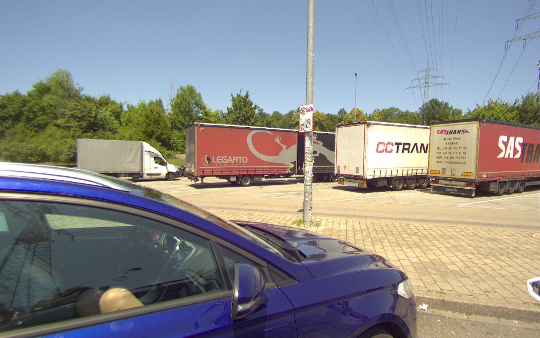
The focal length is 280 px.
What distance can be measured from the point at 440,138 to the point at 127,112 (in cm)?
4308

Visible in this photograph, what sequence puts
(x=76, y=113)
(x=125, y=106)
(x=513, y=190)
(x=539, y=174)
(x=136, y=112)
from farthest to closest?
1. (x=125, y=106)
2. (x=136, y=112)
3. (x=76, y=113)
4. (x=539, y=174)
5. (x=513, y=190)

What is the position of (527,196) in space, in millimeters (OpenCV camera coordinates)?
(13273, 1288, 14412)

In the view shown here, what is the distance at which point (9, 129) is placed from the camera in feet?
119

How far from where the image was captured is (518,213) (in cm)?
967

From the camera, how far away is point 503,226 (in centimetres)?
720

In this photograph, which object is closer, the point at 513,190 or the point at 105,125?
the point at 513,190

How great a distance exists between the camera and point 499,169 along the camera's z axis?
51.3 ft

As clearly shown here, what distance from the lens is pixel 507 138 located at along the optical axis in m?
16.0

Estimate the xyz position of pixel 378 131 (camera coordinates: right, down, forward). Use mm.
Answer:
(6298, -2240, 16354)

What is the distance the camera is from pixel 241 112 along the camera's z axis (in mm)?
43376

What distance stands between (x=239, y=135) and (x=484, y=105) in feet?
128

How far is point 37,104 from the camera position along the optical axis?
133ft

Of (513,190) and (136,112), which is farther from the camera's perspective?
(136,112)

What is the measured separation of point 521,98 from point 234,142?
129 feet

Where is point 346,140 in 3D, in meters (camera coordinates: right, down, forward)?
(4.55, -1.78, 16.95)

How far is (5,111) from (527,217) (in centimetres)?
5237

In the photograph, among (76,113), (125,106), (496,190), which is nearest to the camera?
(496,190)

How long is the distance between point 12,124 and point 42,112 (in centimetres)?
555

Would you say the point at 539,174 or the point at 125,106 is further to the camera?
the point at 125,106

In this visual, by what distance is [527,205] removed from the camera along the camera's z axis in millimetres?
11981

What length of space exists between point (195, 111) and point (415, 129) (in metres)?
31.9

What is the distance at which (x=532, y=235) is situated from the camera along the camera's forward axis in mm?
5753
